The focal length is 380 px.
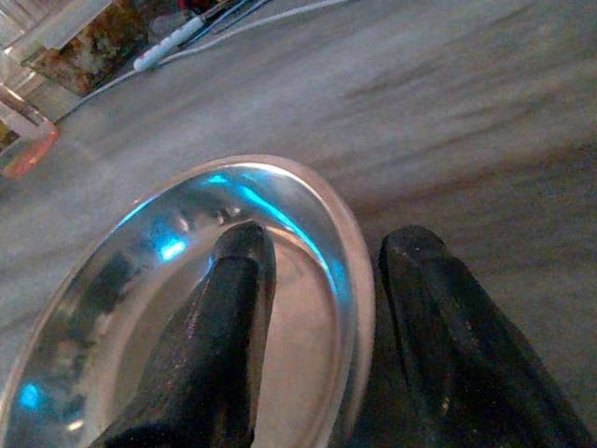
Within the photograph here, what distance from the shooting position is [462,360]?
62mm

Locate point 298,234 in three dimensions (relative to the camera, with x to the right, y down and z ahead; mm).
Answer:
(0, 6, 149)

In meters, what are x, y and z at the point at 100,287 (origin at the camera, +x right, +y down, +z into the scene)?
(-0.092, 0.031, 0.176)

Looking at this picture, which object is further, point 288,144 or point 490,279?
point 288,144

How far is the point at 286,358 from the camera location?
0.402 ft

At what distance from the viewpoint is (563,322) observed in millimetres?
83

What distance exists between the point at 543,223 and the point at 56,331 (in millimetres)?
186

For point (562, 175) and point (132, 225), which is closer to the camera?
point (562, 175)

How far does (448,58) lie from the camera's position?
15.9 cm

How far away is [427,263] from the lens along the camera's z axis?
0.266 feet

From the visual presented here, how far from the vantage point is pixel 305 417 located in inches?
4.27

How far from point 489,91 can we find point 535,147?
33 mm

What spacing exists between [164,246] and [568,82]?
0.17m

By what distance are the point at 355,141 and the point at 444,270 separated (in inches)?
3.48

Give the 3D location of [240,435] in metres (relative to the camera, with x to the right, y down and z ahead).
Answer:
(-0.010, 0.037, 0.065)

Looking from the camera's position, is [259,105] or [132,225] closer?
[132,225]

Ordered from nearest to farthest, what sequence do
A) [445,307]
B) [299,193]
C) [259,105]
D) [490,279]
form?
[445,307] → [490,279] → [299,193] → [259,105]

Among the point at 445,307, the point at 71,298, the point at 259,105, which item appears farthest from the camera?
the point at 259,105

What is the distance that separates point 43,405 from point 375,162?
0.16 m

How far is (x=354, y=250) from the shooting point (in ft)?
0.32

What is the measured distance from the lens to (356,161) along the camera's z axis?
0.486 ft

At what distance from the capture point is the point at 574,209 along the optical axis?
0.328 ft

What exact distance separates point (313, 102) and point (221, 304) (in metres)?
0.14
